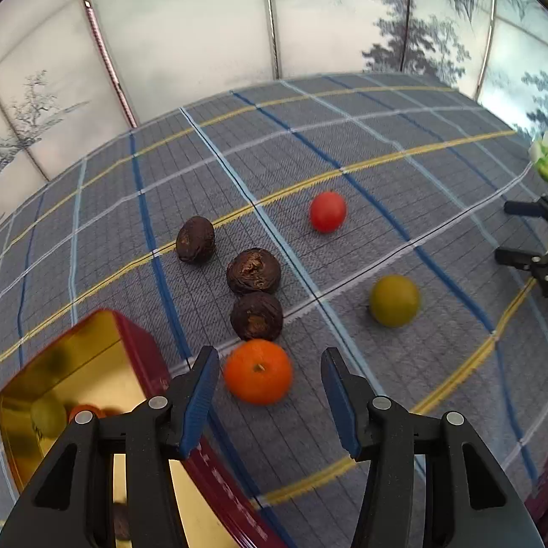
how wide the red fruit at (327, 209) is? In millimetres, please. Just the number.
30
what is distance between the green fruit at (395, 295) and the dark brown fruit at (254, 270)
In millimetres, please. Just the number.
95
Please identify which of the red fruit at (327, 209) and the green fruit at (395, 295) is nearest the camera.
green fruit
